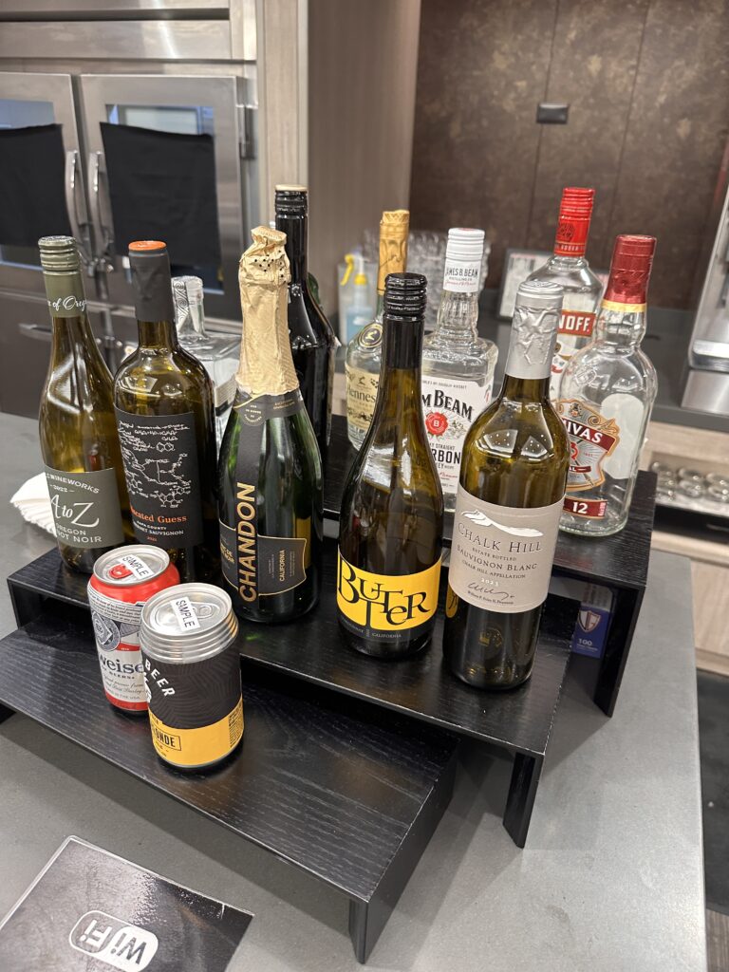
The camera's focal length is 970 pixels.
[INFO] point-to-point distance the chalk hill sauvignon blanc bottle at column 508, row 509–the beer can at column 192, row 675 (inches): 9
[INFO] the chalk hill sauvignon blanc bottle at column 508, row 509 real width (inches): 3
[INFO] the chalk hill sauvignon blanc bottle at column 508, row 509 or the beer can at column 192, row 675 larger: chalk hill sauvignon blanc bottle
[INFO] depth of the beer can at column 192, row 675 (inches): 25
